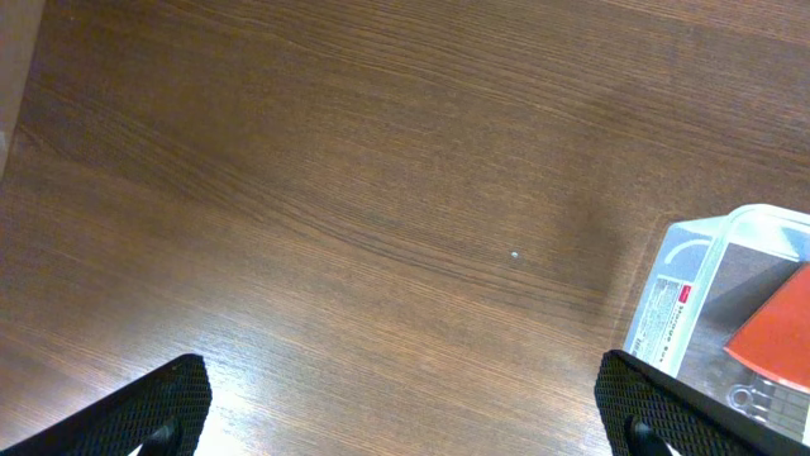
Work out how far the gripper fingertips are from the unpacked orange spatula. Measure in millimetres. A rough figure will do.
356 millimetres from the fingertips.
